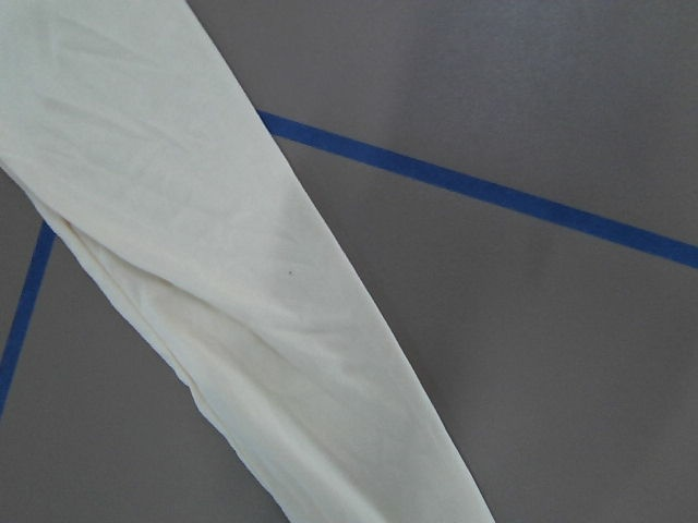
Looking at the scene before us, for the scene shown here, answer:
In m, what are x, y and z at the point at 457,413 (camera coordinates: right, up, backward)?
(0.054, -0.078, -0.256)

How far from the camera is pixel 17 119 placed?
28.2cm

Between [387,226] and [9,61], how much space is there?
0.233 m

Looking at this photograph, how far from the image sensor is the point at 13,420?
0.286 meters

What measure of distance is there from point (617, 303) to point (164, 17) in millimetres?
277

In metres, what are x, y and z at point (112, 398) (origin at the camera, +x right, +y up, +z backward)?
(-0.131, -0.077, -0.278)

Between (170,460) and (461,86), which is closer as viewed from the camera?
(461,86)

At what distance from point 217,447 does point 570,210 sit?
0.220 m

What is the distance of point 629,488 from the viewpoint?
0.246 m

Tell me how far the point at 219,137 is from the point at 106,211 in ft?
0.246

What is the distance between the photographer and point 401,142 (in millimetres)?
257

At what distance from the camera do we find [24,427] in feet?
0.935

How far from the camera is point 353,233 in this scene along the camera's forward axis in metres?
0.261

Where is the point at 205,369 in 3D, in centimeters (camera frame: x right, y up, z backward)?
(-7.7, -5.9, -26.8)

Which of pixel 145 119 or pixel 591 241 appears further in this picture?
pixel 145 119

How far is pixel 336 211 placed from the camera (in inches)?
10.31

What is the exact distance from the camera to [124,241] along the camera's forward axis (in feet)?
0.893

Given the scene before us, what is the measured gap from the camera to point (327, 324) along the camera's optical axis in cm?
26.2

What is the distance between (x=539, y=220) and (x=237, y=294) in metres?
0.159

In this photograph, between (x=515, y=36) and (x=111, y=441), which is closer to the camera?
(x=515, y=36)

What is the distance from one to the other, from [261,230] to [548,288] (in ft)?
0.487
